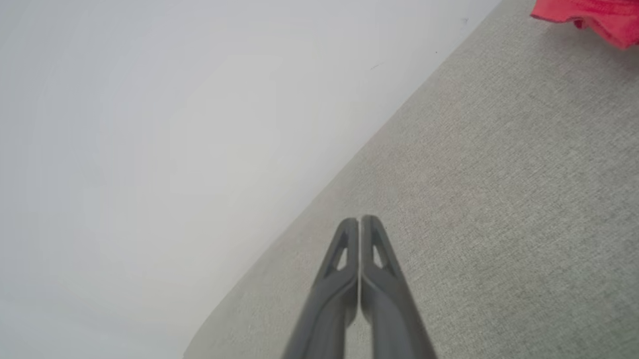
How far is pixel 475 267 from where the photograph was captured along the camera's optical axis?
0.609 feet

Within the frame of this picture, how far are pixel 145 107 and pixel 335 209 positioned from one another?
0.353 meters

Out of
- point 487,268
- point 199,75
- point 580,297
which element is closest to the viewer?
point 580,297

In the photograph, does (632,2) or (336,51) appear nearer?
(632,2)

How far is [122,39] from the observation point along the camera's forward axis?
47.1 cm

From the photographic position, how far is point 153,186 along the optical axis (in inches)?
23.56

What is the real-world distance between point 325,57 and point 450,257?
0.420 m

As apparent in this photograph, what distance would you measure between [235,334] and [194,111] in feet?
1.107

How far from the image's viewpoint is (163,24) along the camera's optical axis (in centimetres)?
46.6

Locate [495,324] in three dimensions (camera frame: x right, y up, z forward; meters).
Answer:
(0.092, -0.076, 0.162)

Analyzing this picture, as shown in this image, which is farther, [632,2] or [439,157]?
[439,157]

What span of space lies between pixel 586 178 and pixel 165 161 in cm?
58.0

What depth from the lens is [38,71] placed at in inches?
18.84

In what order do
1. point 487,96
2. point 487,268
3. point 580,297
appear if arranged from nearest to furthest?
point 580,297, point 487,268, point 487,96

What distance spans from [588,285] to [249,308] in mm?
402

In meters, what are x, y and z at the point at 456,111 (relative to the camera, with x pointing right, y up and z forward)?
(0.122, 0.061, 0.279)

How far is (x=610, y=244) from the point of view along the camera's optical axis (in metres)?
0.134

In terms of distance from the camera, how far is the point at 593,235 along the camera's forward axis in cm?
14.2

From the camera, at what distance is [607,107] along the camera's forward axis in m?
0.164

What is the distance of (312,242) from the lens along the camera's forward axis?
1.251 ft

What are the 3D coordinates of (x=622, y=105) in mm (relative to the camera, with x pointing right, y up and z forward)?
(165, 40, 157)

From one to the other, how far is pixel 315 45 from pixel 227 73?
145 millimetres

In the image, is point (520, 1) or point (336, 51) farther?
point (336, 51)
